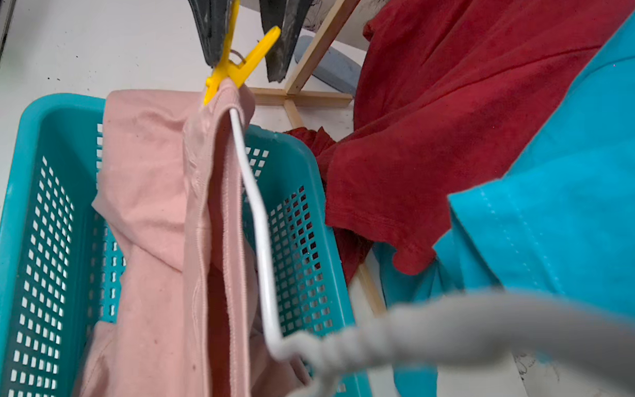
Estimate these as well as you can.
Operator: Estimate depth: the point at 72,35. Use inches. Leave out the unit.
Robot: 16.8
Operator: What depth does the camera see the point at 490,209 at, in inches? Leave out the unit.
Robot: 4.9
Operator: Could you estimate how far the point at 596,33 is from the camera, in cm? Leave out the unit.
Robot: 20.0
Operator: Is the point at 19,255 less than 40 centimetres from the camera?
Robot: Yep.
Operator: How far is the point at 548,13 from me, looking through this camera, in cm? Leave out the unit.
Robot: 24.5
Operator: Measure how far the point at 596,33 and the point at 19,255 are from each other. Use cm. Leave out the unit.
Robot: 35.4
